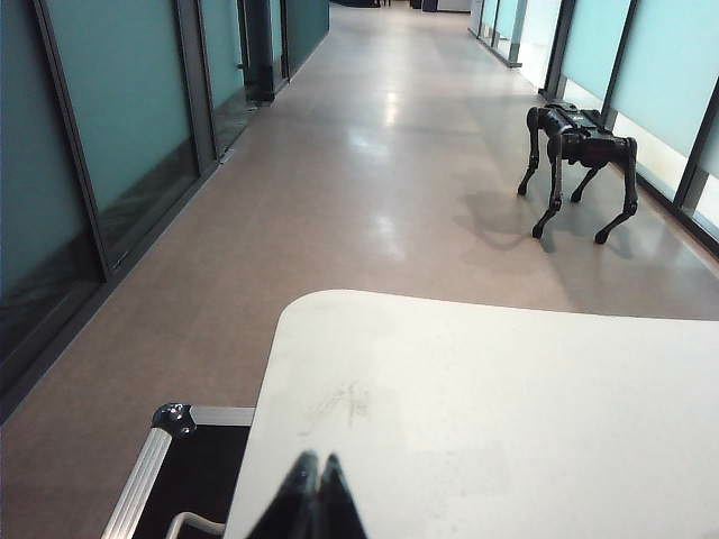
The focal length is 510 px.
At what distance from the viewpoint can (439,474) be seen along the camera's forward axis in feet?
0.883

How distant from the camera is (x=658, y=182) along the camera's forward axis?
2.621 metres

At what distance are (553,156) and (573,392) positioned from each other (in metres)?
1.912

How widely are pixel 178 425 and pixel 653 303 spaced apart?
1.710 metres

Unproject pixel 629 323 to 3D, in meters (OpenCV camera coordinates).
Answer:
(0.201, 0.041, 0.395)

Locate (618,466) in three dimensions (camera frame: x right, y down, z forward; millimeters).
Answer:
(136, 107, 280)

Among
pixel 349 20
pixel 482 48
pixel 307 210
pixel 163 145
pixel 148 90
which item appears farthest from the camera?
pixel 349 20

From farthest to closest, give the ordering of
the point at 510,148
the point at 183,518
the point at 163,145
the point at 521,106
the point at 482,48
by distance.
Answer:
1. the point at 482,48
2. the point at 521,106
3. the point at 510,148
4. the point at 163,145
5. the point at 183,518

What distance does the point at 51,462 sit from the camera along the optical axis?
112.6cm

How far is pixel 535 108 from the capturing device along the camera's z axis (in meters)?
2.396

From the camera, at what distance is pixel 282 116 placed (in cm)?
361.1

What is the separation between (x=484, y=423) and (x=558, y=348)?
3.90 inches

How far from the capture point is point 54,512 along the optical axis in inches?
40.32

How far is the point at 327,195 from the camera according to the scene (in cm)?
247.5

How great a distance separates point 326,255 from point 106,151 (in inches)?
32.46

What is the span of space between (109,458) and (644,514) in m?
1.179

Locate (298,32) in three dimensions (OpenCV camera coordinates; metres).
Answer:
(-0.653, -2.208, 4.732)

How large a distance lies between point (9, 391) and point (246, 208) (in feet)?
4.094

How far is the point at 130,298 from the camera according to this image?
65.77 inches

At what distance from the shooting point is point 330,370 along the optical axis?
1.094 ft

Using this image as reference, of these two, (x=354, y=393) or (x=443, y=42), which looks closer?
(x=354, y=393)

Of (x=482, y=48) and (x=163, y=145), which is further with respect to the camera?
(x=482, y=48)
